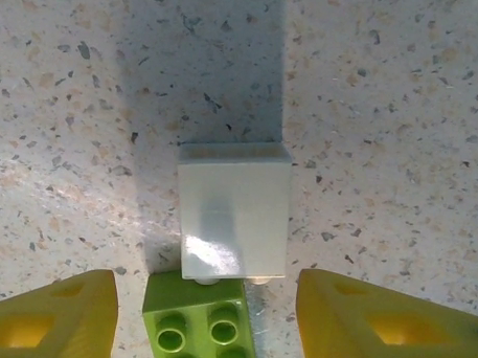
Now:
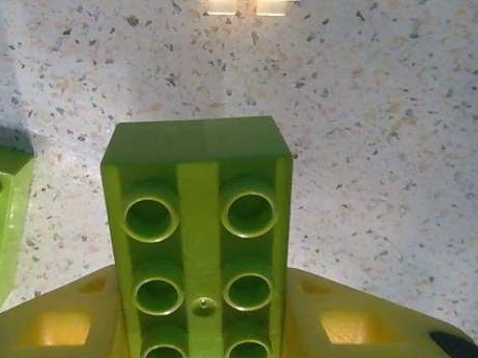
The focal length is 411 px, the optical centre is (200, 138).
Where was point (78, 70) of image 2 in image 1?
hidden
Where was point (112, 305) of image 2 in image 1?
on the gripper
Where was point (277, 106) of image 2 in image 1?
[269, 336]
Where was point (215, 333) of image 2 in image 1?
out of view
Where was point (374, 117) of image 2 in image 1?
hidden
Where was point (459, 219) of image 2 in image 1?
out of view
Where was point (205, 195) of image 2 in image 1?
out of view
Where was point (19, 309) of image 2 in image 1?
on the gripper
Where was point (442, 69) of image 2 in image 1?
[435, 299]
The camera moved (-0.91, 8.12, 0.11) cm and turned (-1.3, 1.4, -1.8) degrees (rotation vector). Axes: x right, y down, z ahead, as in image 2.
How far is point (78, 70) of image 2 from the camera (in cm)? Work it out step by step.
In image 1: hidden, so can't triangulate
Depth ≈ 14.4 cm
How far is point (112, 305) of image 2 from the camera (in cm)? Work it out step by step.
In image 1: it moves with the camera, so can't triangulate
Depth ≈ 7.2 cm
